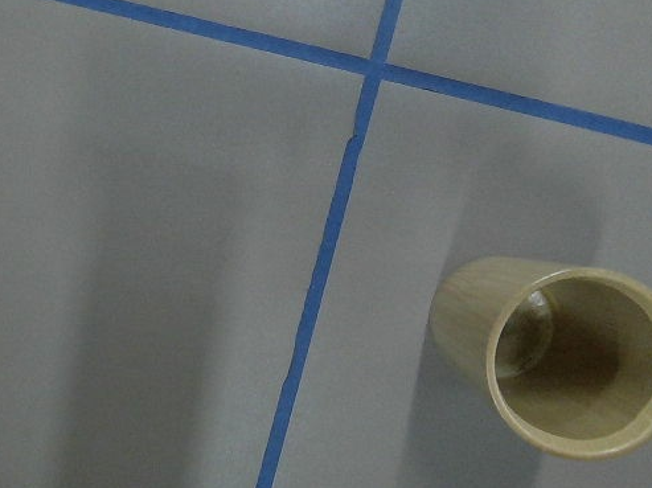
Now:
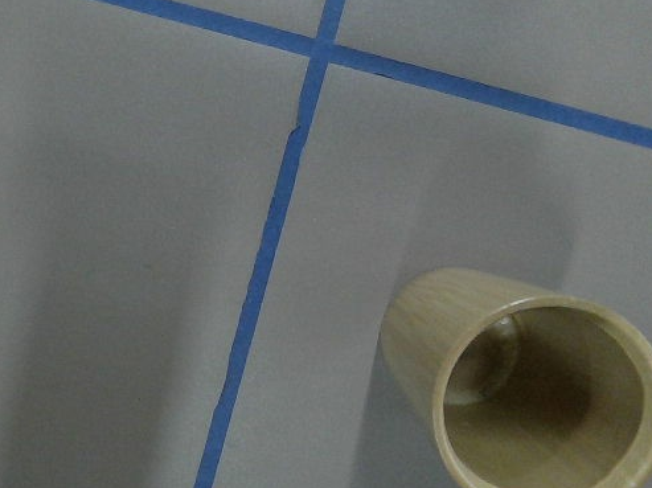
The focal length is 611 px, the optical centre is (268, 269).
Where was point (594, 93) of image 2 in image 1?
[617, 101]
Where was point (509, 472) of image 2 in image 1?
[550, 423]
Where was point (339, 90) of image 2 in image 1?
[390, 104]
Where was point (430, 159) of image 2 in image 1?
[472, 161]
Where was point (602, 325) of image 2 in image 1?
[626, 293]
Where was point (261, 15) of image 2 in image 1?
[322, 40]
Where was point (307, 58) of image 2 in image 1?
[362, 76]
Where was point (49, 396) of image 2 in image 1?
[139, 372]
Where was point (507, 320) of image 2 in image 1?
[542, 301]
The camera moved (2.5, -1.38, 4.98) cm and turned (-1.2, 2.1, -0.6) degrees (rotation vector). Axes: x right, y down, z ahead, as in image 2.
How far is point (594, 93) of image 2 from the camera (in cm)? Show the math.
In image 1: (617, 101)
Lens distortion: small
Without the rotation = (617, 101) rotated by (1.2, -2.1, 0.6) degrees = (592, 94)
Disparity in x = 592 - 594 = -2 px, too small to triangulate
Depth: about 32.8 cm
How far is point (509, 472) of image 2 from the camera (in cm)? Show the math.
In image 1: (550, 423)
Lens distortion: small
Without the rotation = (550, 423) rotated by (1.2, -2.1, 0.6) degrees = (520, 410)
Disparity in y = 410 - 472 = -62 px
Pixels from centre = 410 - 269 = 141 px
Depth = (focal length * move down - pixels from centre * move ahead) / disparity = (611 * (-1.38) - 141 * 4.98) / (-62) = (-843.18 - 702.18) / (-62) = -1545.36 / (-62) = 24.9 cm
